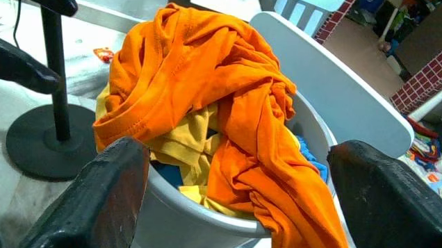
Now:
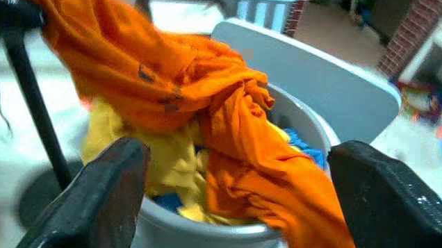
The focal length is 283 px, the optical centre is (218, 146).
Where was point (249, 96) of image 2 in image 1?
[273, 97]
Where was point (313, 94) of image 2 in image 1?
[331, 110]
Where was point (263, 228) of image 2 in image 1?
[255, 226]
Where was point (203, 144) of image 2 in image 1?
[218, 128]
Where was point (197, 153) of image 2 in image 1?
[208, 136]
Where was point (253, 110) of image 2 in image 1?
[274, 110]
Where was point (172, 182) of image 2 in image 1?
[177, 155]
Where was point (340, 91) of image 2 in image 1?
[359, 114]
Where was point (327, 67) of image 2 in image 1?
[353, 87]
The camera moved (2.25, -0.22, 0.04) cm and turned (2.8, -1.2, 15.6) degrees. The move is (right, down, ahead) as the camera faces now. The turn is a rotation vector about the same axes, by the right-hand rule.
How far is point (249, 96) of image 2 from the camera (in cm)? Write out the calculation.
Match in image 1: (273, 97)
Lens distortion: small
Without the rotation = (273, 97) rotated by (-2.8, 1.2, -15.6) degrees = (265, 97)
Parallax in x = 265 - 249 = 16 px
Pixels from centre = 265 - 218 = 47 px
Depth = (focal length * move right - pixels from centre * move ahead) / parallax = (283 * 2.25 - 47 * 0.04) / 16 = (636.75 - 1.88) / 16 = 634.87 / 16 = 39.7 cm
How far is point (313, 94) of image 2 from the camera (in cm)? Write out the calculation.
Match in image 1: (331, 110)
Lens distortion: small
Without the rotation = (331, 110) rotated by (-2.8, 1.2, -15.6) degrees = (325, 94)
Parallax in x = 325 - 313 = 12 px
Pixels from centre = 325 - 218 = 107 px
Depth = (focal length * move right - pixels from centre * move ahead) / parallax = (283 * 2.25 - 107 * 0.04) / 12 = (636.75 - 4.28) / 12 = 632.47 / 12 = 52.7 cm
